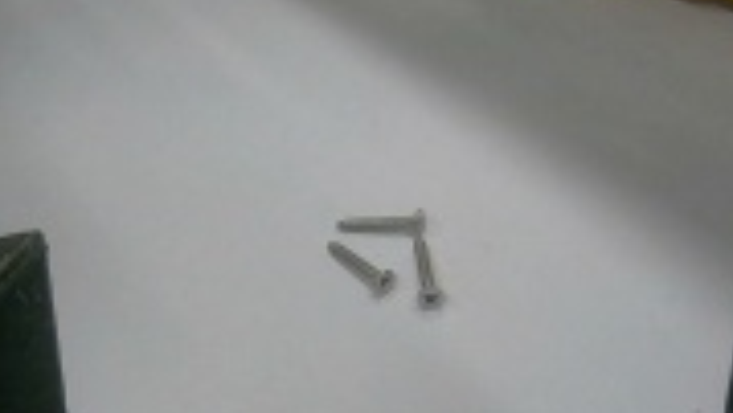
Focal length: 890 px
- please estimate depth for the screws at (370,271)
(Unit: cm) Number only.
= 23.1
- distance the screws at (370,271) and the point at (219,382)
(Unit: cm) Number only.
= 4.8
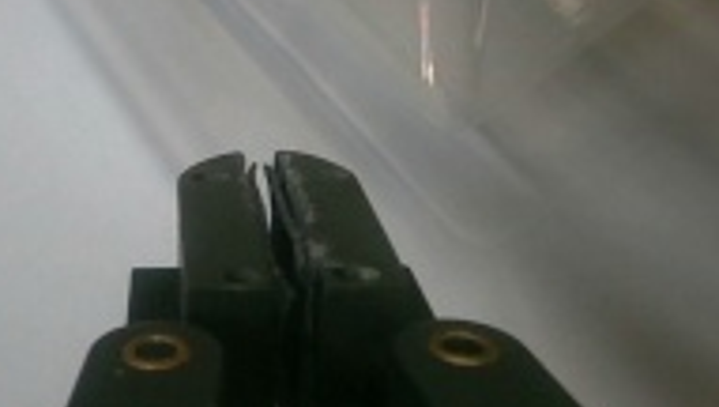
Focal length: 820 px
- please estimate depth for the point at (415,310)
(Unit: cm) Number only.
= 8.5
- distance the point at (698,190) and the point at (148,209)
(Unit: cm) Number only.
= 10.9
